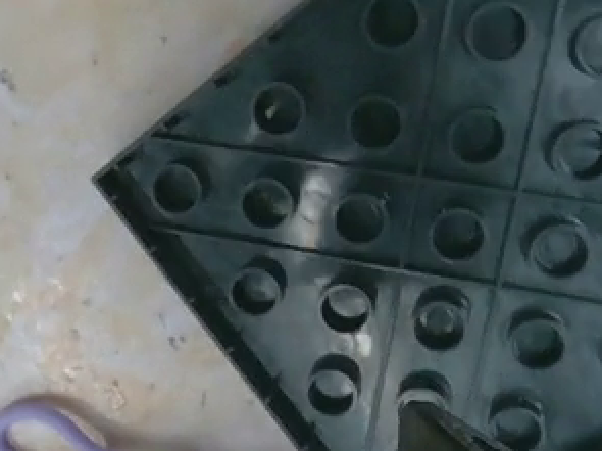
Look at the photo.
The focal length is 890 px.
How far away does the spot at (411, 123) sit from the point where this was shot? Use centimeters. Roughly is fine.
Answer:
Depth: 21 cm.
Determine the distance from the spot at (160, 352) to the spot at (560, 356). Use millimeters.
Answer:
About 103 mm apart.
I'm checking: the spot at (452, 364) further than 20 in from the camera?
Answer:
No
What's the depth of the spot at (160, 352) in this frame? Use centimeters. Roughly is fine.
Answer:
I'd estimate 24 cm.
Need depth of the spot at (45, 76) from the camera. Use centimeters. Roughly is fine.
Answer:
About 23 cm from the camera.
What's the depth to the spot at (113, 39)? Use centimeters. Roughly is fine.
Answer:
About 22 cm from the camera.
